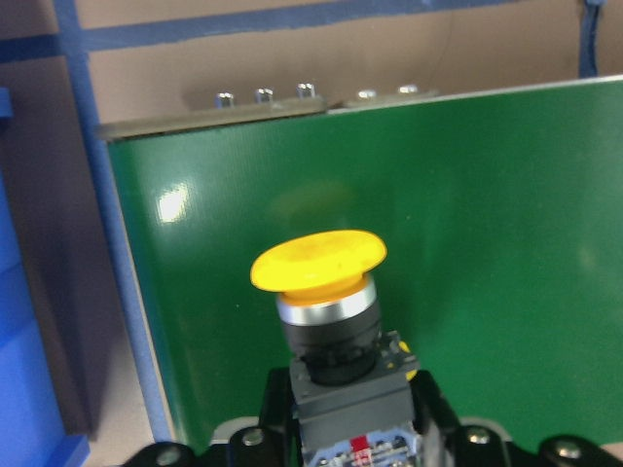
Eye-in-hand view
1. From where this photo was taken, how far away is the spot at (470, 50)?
about 21.7 cm
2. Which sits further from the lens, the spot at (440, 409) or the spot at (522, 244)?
the spot at (522, 244)
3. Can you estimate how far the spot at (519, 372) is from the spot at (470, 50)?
about 14.9 cm
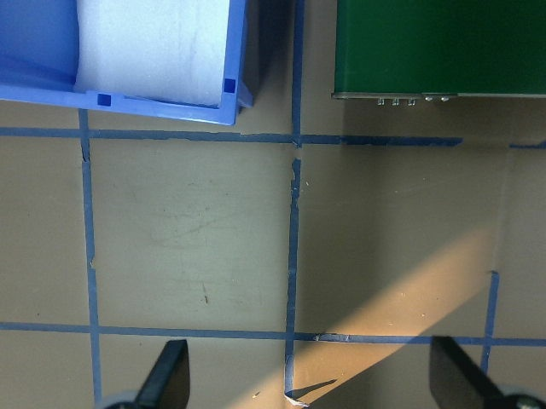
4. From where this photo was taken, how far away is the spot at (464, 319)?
about 47.9 cm
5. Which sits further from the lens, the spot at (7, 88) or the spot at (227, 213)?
the spot at (227, 213)
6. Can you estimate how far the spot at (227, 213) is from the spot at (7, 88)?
about 24.1 cm
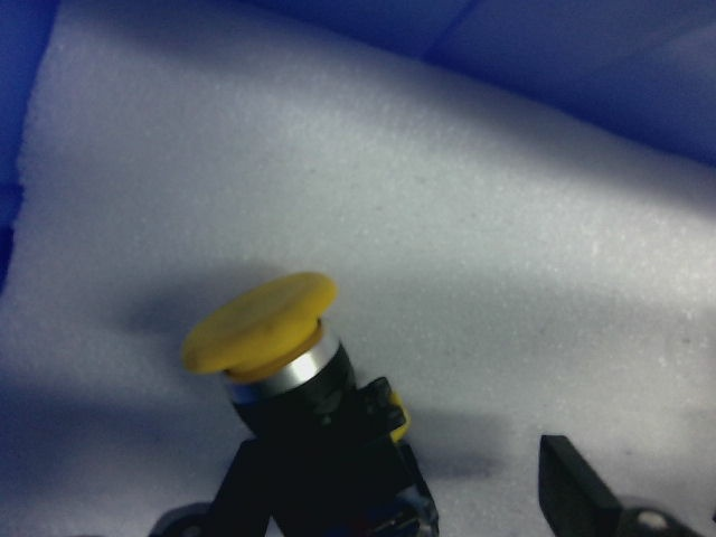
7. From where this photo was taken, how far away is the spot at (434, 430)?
about 15.7 cm
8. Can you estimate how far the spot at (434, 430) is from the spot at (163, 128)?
about 11.5 cm
